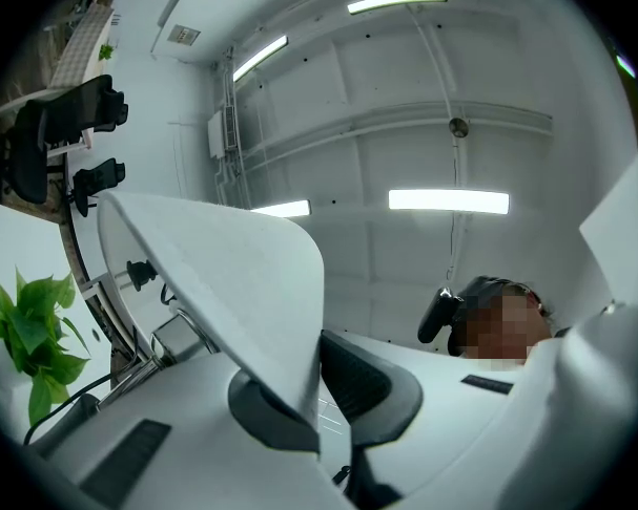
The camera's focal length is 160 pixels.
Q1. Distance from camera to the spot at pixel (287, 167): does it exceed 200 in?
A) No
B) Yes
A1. A) No

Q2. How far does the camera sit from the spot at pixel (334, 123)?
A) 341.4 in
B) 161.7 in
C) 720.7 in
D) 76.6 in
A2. D) 76.6 in

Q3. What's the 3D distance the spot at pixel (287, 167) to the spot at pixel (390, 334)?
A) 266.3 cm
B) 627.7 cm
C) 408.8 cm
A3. C) 408.8 cm

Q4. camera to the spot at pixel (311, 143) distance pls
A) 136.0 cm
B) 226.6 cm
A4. B) 226.6 cm

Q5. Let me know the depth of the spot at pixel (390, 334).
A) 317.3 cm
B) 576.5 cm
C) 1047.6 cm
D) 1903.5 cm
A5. A) 317.3 cm

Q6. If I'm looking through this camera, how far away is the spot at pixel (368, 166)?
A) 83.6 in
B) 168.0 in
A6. A) 83.6 in

